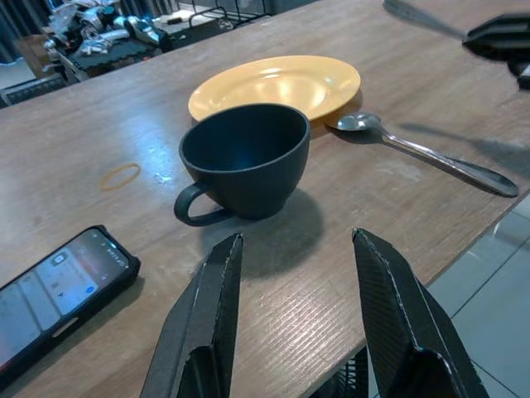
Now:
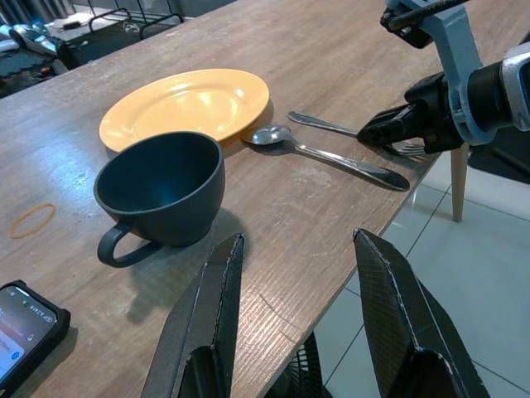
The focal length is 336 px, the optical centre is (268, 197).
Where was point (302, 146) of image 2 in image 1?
[392, 136]
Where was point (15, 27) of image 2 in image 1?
[129, 18]
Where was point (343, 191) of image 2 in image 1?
[434, 188]
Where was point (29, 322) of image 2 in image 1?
[105, 263]
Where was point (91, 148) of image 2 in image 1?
[178, 119]
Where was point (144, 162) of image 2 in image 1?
[228, 131]
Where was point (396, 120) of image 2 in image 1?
moved
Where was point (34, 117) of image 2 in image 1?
[133, 89]
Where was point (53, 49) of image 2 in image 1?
[156, 39]
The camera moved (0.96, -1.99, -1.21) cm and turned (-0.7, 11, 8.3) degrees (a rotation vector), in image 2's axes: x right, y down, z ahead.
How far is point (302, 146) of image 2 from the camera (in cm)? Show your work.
Match in image 1: (392, 136)
Lens distortion: small
Corrected for the turn = (392, 136) rotated by (0.7, -11, -8.3) degrees = (313, 123)
Disparity in y = 123 − 146 = -23 px
Pixels from centre = 123 − 197 = -74 px
Depth = (focal length × move down − pixels from centre × move ahead) / disparity = (336 × (-1.99) − (-74) × (-1.21)) / (-23) = (-668.64 − 89.54) / (-23) = -758.18 / (-23) = 33.0 cm
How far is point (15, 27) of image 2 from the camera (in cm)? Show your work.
Match in image 1: (129, 18)
Lens distortion: small
Corrected for the turn = (129, 18) rotated by (0.7, -11, -8.3) degrees = (15, 21)
Disparity in y = 21 − 27 = -6 px, too small to triangulate
Depth by eye ≈ 117.8 cm
